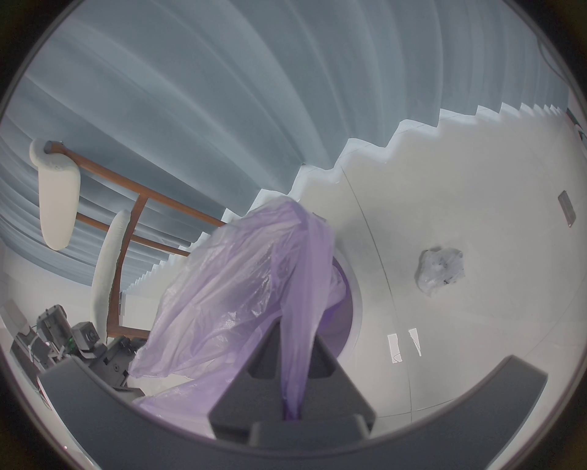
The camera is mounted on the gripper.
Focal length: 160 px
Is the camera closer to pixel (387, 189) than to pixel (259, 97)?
no
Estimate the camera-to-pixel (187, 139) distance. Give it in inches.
13.9
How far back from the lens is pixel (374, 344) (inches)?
11.9
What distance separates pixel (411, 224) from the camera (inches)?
13.4
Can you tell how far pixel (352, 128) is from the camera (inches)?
16.5
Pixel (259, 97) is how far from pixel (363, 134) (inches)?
12.8
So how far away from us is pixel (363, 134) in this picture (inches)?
16.4
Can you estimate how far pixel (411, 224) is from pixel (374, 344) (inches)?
12.1
